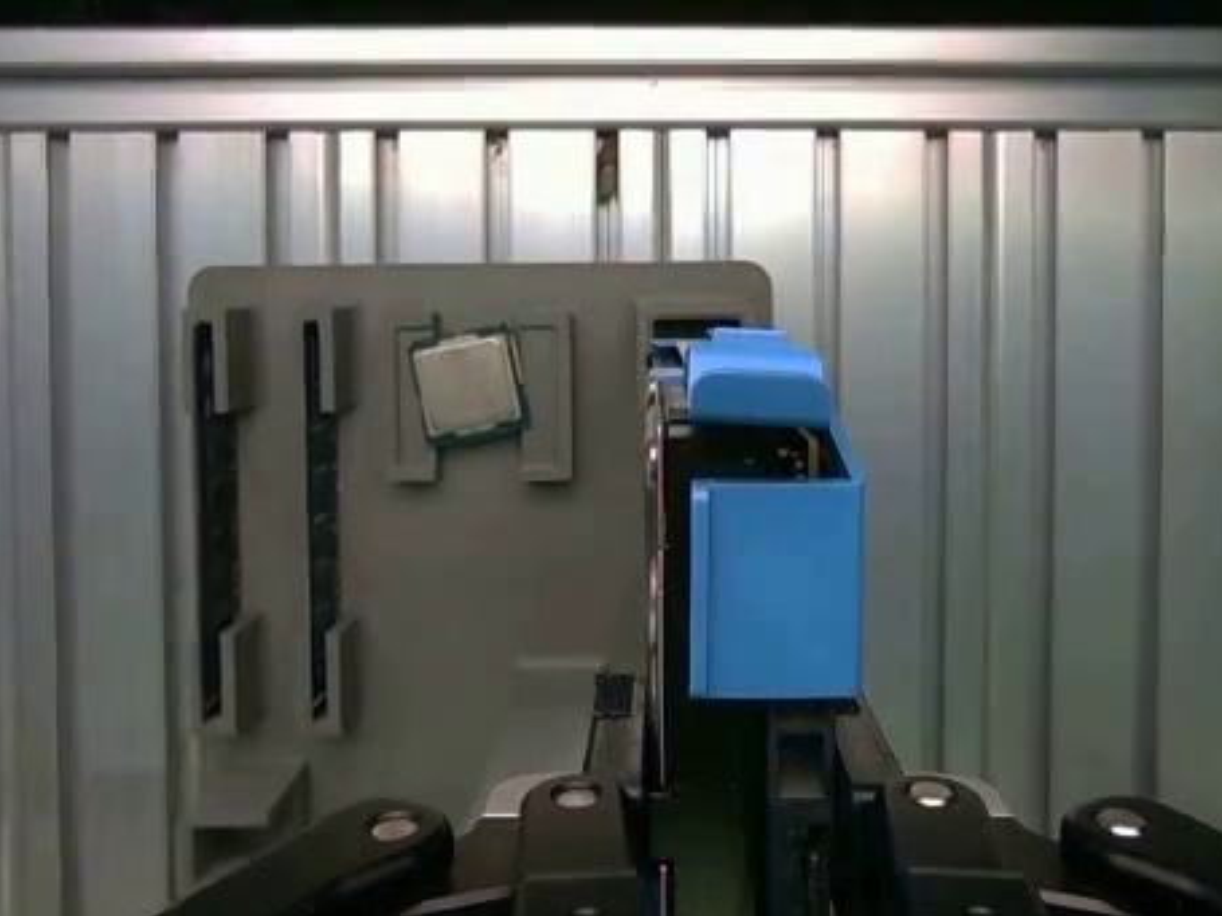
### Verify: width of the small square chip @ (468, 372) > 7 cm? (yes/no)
no

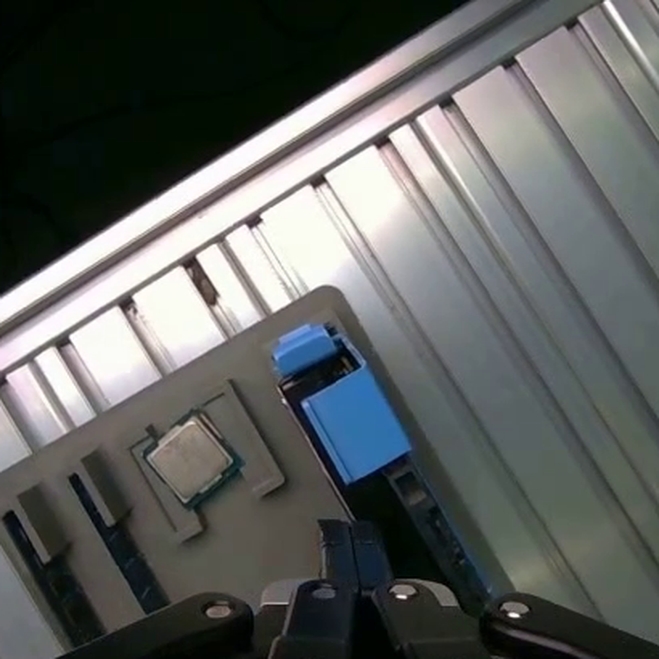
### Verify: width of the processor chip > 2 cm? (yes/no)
yes

